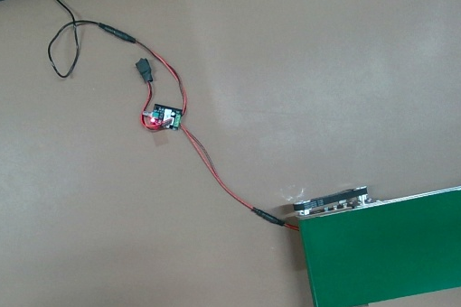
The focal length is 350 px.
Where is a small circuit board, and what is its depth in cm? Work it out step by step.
Position in the image: (165, 116)
Endpoints: (151, 113), (180, 120)
Apparent span = √((180 − 151)² + (120 − 113)²) = 30 px
Real span ≈ 5.0 cm
Distance = focal length × real span / apparent span = 350 × 5.0 / 30 = 58.3 cm
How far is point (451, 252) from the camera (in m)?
0.519
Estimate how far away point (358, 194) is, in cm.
55.2
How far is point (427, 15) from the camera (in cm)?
55.5
